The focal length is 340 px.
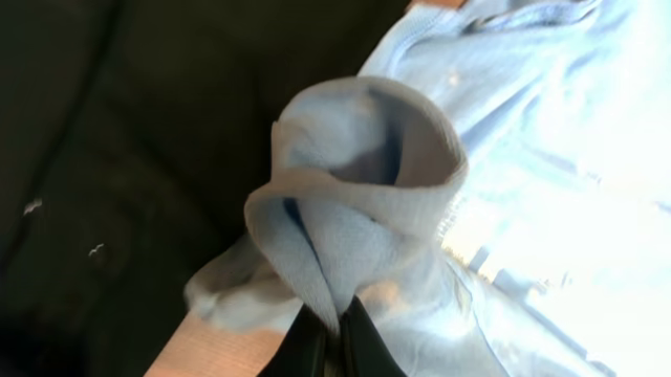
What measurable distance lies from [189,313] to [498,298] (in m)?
0.187

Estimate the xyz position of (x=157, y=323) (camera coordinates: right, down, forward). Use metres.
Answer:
(-0.108, 0.081, 0.204)

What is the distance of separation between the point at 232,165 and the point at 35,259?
12.2 cm

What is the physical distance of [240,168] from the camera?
0.191 meters

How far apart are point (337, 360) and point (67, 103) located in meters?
0.192

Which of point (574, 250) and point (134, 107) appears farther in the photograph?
point (574, 250)

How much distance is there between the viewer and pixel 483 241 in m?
0.193

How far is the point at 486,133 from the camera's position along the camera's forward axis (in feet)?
0.599

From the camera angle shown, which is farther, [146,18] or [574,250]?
[574,250]

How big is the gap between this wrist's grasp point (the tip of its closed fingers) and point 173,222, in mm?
130

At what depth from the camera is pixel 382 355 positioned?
61 millimetres

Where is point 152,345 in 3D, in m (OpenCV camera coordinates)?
(-0.114, 0.096, 0.208)

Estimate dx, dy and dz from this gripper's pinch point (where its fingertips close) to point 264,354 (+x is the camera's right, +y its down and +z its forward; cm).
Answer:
(-4.6, 7.3, 12.4)

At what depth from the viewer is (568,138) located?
188mm

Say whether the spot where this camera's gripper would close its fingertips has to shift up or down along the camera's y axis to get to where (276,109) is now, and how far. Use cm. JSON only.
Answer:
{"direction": "up", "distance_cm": 7.8}

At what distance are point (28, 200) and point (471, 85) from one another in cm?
24.3

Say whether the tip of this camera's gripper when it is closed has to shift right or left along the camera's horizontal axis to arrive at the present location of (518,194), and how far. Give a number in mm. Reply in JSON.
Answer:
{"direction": "right", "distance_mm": 103}

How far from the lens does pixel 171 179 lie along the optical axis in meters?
0.185

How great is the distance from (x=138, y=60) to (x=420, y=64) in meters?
0.148

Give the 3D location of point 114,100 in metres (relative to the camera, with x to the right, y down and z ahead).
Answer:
(-0.118, -0.047, 0.179)

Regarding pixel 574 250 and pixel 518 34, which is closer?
pixel 518 34

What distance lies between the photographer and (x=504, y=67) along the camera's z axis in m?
0.177

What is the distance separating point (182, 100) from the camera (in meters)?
0.182

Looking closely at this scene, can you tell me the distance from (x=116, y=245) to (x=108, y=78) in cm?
9.0

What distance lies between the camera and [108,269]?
0.190 metres
